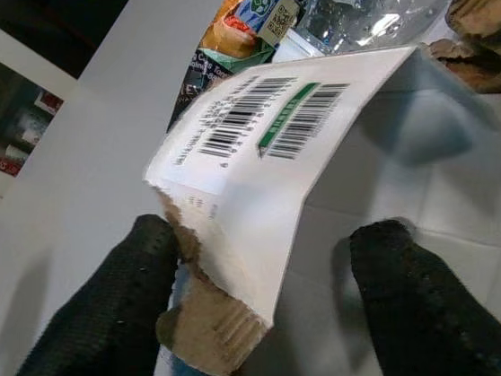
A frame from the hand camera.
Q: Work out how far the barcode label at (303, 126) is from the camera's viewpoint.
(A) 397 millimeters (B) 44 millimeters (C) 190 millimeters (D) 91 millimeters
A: D
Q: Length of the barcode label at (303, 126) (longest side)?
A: 23 millimeters
